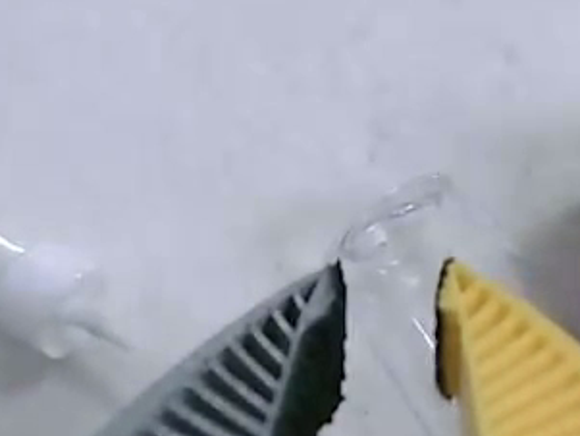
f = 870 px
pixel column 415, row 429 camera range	8.3 inches
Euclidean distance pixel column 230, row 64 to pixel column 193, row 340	3.5 inches
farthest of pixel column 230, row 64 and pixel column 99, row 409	pixel column 230, row 64
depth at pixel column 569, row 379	4.2 inches
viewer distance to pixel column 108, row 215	9.6 inches
